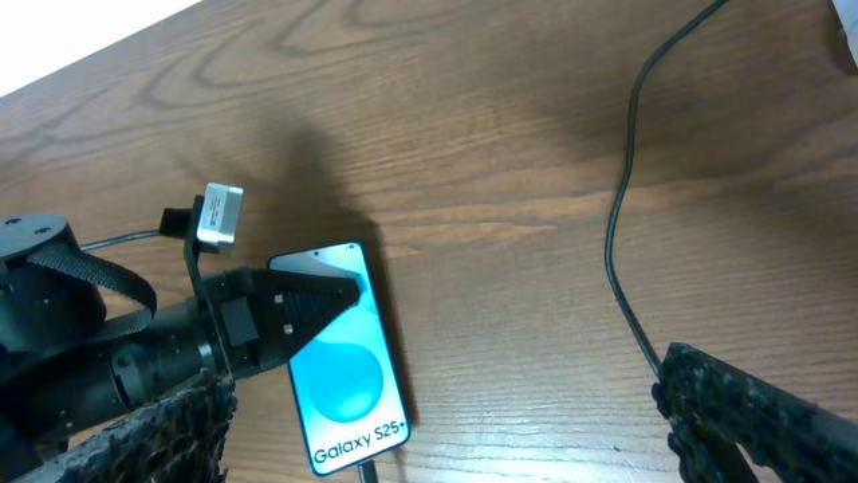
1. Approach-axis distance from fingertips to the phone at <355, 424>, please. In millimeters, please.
166 mm
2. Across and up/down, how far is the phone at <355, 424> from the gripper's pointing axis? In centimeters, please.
5.3 cm to the left, 19.0 cm down
